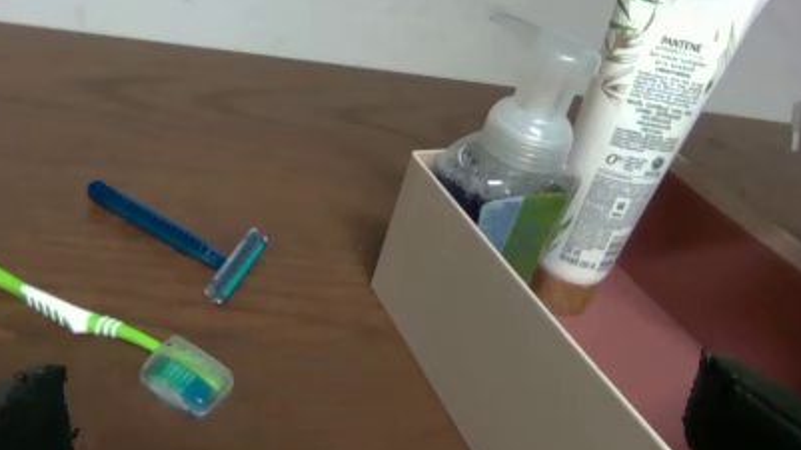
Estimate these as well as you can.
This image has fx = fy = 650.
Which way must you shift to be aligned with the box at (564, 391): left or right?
My answer: right.

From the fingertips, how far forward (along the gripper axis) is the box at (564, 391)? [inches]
Roughly 4 inches.

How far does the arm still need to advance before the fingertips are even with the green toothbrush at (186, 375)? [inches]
Around 6 inches to go.

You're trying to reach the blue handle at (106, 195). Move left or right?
Left, I think.

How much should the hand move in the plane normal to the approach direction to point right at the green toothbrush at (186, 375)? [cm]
The gripper should go 8 centimeters left and 14 centimeters down.

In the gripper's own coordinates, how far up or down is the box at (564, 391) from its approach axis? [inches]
In the gripper's frame, the vertical correction needed to align with the box at (564, 391) is 4 inches down.

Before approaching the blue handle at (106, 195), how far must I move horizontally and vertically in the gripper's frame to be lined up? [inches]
To center the blue handle at (106, 195) on the tool axis, the gripper moves 6 inches left and 4 inches down.

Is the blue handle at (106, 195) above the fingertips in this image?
Yes.

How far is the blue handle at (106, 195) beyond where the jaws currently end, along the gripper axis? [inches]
Around 10 inches to go.

